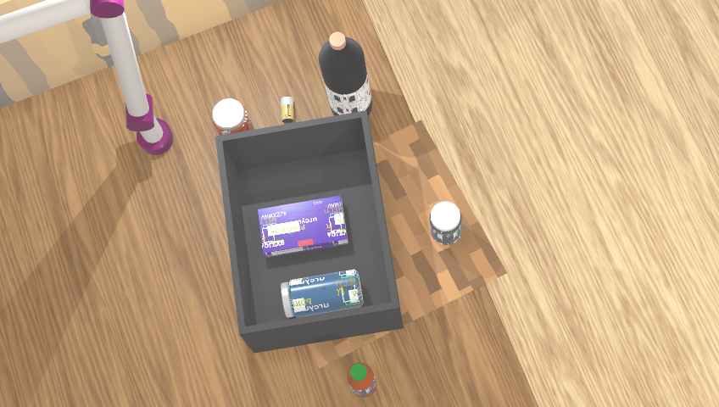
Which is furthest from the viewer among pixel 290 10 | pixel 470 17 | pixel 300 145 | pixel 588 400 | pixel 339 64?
pixel 470 17

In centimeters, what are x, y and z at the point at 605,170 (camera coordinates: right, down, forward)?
(68.7, -9.3, 346.3)

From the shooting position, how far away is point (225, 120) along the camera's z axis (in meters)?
2.46

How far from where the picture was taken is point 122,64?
2.22 m

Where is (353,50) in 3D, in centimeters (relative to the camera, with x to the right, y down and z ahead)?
(-1.2, -29.0, 235.4)

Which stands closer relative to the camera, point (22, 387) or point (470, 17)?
point (22, 387)

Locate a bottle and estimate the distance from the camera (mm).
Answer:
(361,379), 2294 mm

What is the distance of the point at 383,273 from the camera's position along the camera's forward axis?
8.144 ft

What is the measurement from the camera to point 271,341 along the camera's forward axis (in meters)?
2.38

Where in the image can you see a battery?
(287, 109)

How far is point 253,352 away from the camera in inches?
96.34

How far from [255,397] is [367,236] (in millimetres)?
391

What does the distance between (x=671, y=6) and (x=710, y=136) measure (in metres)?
0.41

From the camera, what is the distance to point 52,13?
2029mm

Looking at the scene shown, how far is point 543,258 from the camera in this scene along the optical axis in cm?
339.6

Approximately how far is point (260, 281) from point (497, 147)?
3.978 feet

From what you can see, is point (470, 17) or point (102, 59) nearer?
point (102, 59)

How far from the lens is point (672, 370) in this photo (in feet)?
10.73

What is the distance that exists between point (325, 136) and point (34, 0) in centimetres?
61.5
